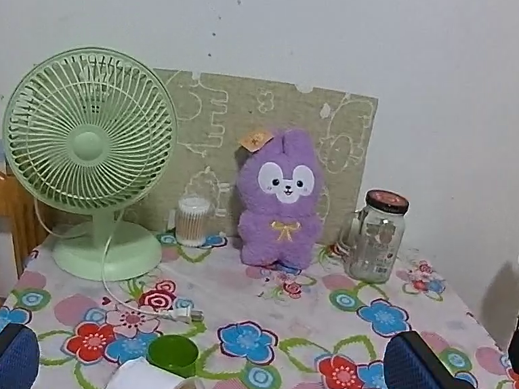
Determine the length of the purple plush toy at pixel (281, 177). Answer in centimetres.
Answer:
20.8 cm
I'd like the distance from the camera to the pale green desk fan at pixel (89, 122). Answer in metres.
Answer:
0.460 m
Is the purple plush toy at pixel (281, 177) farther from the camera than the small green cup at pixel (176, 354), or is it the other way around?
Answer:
the purple plush toy
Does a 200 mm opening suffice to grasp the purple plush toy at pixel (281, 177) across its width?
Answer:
yes
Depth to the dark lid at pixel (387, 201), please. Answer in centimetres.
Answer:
60.6 cm
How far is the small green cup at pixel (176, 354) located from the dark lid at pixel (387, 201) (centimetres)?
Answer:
40.0 cm
